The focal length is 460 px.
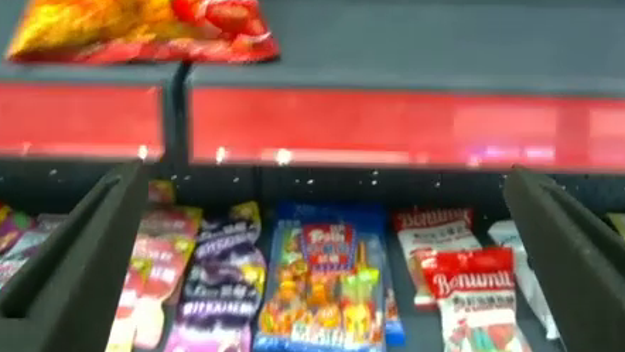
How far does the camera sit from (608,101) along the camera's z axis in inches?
9.16

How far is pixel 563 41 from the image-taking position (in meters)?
0.275

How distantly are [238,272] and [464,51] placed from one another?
38.4 centimetres

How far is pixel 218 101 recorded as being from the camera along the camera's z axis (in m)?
0.230

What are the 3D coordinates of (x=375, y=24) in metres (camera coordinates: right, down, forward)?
(0.037, -0.090, 0.285)

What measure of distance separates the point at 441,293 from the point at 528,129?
0.340 m

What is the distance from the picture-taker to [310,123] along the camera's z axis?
231 mm

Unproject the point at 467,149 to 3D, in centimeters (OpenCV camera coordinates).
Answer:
(7.6, -1.3, 23.6)

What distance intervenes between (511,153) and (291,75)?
4.56 inches

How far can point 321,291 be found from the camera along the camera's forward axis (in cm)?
51.9

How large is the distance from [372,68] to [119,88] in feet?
0.419

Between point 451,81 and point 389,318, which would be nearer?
point 451,81

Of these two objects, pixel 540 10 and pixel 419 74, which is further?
pixel 540 10

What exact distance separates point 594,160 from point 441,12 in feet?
0.424

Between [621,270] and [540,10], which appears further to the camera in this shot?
[540,10]

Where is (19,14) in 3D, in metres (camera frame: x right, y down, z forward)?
(-0.180, -0.098, 0.282)

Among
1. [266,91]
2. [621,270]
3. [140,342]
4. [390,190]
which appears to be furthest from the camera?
[390,190]

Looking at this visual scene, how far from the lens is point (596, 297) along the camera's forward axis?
3.49 inches

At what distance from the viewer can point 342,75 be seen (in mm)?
234

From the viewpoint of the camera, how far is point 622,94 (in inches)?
9.17

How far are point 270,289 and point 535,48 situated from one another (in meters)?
0.365

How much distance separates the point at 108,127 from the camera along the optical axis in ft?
0.774

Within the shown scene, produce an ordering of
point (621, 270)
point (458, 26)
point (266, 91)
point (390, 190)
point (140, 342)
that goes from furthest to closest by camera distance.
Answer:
point (390, 190) > point (140, 342) > point (458, 26) > point (266, 91) > point (621, 270)
